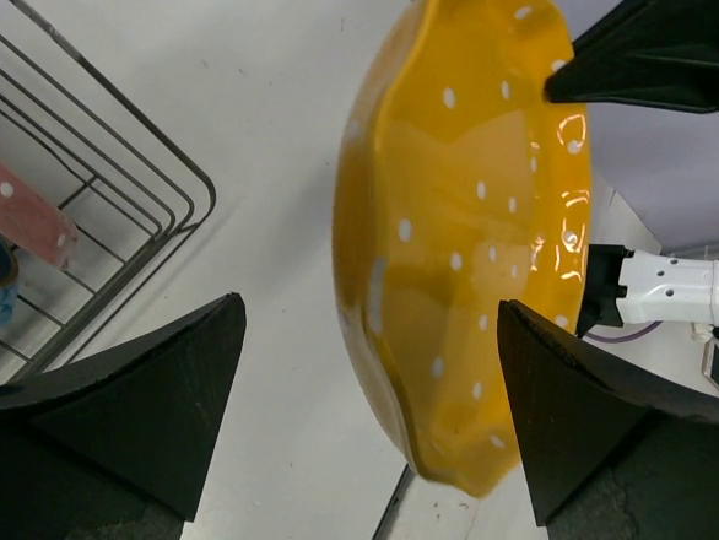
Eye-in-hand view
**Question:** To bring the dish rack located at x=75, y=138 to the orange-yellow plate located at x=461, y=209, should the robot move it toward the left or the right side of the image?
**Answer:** right

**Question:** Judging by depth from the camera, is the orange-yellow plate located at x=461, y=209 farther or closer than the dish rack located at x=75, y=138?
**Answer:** closer

